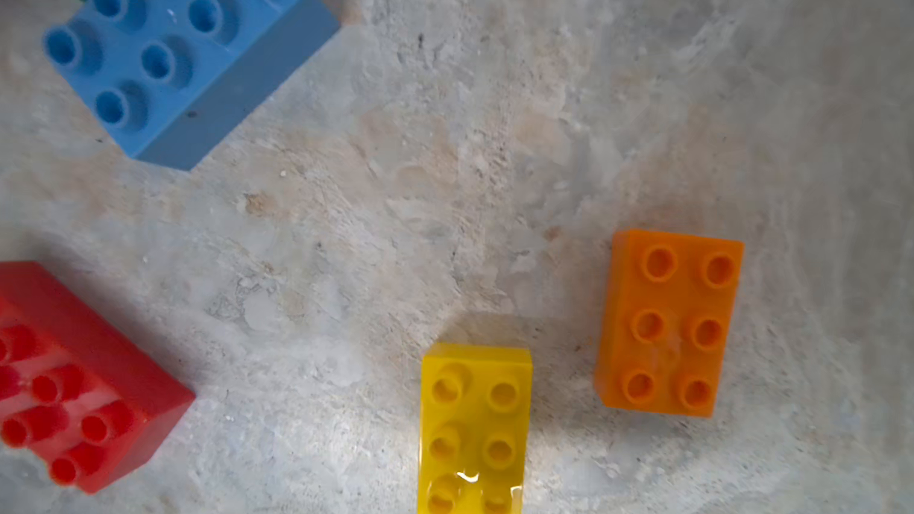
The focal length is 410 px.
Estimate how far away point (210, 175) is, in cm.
12.6
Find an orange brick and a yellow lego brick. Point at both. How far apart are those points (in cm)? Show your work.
Orange brick: pixel (672, 285), depth ≈ 11.2 cm
Yellow lego brick: pixel (475, 381), depth ≈ 11.3 cm
Gap across the image ≈ 6.0 cm
Depth gap = 11.3 - 11.2 = 0.1 cm
Total distance = √(gap across the image² + depth gap²) = √(6.0² + 0.1²) = 6.0 cm
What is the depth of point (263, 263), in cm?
13.0
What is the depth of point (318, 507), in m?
0.14
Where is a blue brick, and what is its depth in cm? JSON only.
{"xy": [190, 32], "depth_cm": 10.1}
